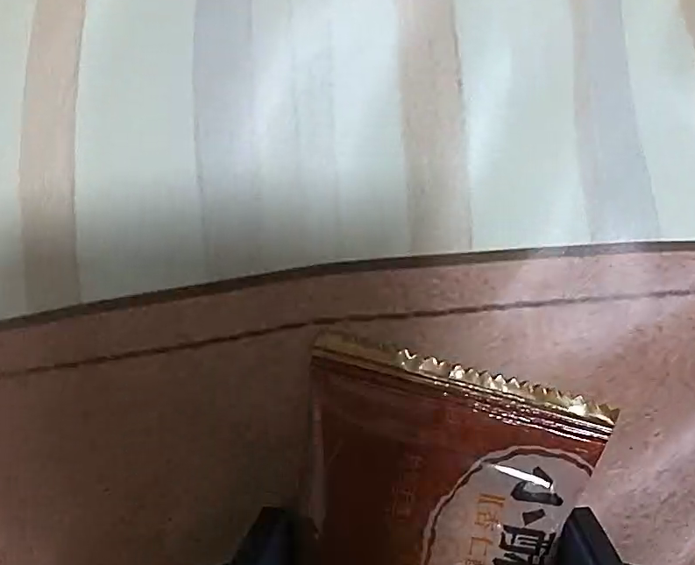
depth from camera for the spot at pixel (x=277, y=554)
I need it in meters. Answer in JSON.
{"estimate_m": 0.100}
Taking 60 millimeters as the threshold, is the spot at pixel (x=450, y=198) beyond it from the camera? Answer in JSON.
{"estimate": true}
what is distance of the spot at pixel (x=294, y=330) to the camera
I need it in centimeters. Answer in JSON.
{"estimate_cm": 11.7}
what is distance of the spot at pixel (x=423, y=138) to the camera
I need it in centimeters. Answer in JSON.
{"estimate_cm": 11.5}
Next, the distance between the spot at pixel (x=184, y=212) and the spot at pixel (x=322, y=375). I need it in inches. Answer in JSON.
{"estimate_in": 1.8}
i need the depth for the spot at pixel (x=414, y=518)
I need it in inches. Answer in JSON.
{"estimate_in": 3.9}
